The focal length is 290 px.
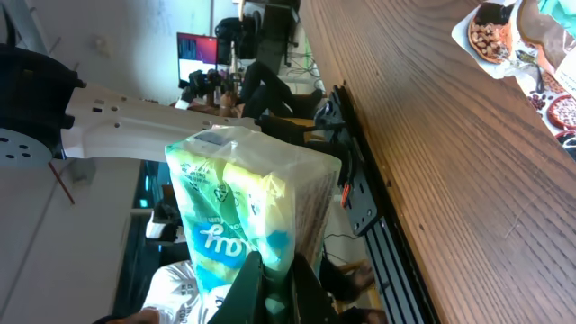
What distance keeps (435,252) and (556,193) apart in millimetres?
125

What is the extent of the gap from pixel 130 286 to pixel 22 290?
103.5 centimetres

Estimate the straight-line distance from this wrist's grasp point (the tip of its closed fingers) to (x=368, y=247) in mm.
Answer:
319

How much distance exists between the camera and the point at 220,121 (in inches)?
13.15

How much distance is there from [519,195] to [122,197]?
4500 mm

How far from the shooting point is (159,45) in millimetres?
4023

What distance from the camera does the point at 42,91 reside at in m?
0.258

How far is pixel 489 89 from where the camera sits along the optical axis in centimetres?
24.6

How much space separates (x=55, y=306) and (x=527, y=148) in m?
4.095

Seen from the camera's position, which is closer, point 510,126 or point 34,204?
point 510,126

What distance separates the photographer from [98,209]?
3.750 m

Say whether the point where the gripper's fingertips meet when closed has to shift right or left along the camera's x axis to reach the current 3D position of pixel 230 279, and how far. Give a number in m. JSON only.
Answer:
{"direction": "left", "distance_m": 0.019}

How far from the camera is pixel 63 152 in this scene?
0.284 m

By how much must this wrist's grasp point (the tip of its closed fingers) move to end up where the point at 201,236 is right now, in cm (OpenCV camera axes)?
(-2.9, -0.8, 0.7)

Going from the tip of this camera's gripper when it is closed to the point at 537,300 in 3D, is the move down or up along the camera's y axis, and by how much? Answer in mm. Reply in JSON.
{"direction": "down", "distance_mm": 62}

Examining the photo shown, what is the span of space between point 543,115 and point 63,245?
4276mm

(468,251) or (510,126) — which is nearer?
(510,126)

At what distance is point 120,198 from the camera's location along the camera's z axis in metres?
3.960

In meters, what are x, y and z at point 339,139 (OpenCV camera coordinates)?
(0.084, -0.033, 0.453)

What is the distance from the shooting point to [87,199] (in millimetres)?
3729

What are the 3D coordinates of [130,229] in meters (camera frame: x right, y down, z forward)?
(-2.070, 0.918, 3.891)

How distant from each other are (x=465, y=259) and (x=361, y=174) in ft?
0.554

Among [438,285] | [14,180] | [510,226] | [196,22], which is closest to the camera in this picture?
[510,226]

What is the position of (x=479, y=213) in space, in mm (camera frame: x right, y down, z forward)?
(166, 45, 248)

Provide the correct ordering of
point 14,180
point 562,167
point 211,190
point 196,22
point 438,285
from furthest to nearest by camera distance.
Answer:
1. point 196,22
2. point 14,180
3. point 438,285
4. point 562,167
5. point 211,190

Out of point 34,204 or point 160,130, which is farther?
point 34,204

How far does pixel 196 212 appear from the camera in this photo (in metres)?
0.099
